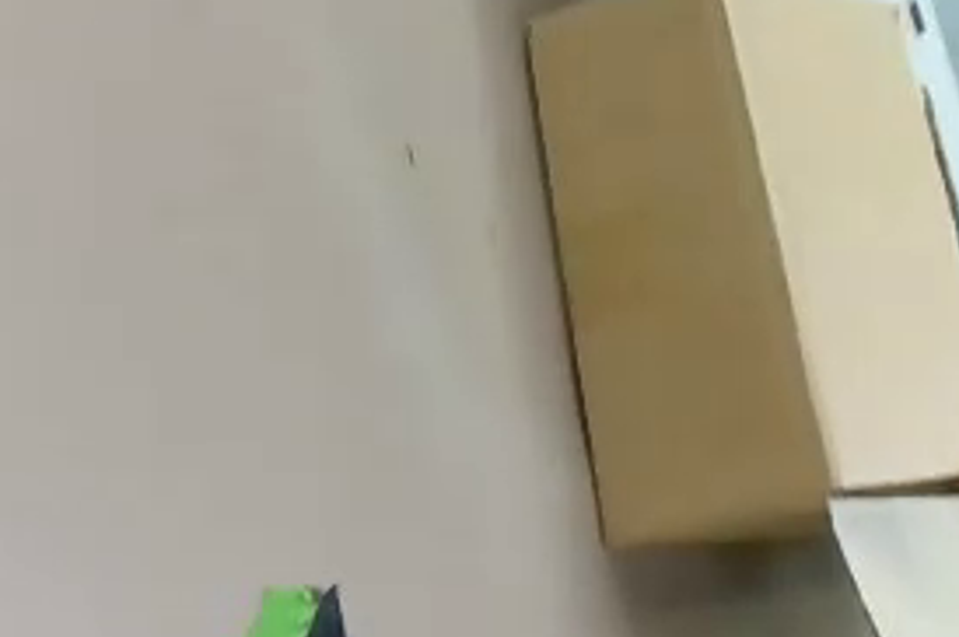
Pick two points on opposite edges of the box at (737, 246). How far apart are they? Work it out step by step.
True span ~ 18.2 cm
Edge pixels: (565, 275), (948, 211)
Apparent span = sqrt((948 - 565)**2 + (275 - 211)**2) = 388 px
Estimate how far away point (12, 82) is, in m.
0.316
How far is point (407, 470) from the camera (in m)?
0.420
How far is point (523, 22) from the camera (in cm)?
60.4
